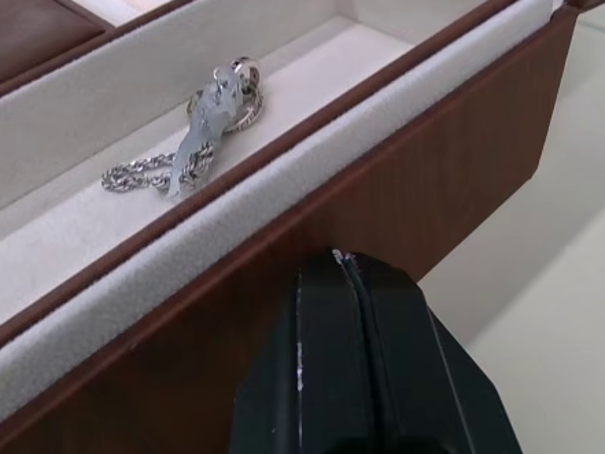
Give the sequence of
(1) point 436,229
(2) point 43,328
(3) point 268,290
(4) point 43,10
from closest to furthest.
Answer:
(2) point 43,328, (3) point 268,290, (1) point 436,229, (4) point 43,10

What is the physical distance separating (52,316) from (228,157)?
0.074 m

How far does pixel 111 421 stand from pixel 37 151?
84 millimetres

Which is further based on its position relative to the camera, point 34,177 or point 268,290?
point 34,177

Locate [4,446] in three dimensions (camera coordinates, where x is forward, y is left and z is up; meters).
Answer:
(0.073, 0.041, -0.030)

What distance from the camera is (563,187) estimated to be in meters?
0.154

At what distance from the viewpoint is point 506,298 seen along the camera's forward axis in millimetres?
133

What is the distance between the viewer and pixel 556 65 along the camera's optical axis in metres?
0.129

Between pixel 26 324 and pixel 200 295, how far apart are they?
25 millimetres

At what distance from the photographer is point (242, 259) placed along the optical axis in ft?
0.287

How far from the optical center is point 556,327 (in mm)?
126

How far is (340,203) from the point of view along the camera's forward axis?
98mm

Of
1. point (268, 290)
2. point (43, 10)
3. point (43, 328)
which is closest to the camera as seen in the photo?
point (43, 328)

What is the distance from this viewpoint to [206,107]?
0.462ft

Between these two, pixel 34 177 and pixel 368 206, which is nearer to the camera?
pixel 368 206

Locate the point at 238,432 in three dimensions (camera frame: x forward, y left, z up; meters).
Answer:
(0.065, 0.008, -0.025)

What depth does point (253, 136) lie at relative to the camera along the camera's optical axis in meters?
0.144

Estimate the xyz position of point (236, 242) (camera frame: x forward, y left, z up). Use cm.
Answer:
(8.8, 1.1, -0.3)

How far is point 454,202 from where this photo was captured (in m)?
0.130

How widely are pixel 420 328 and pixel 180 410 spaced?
0.047 meters

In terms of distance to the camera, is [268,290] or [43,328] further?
[268,290]

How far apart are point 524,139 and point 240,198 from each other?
8.9cm
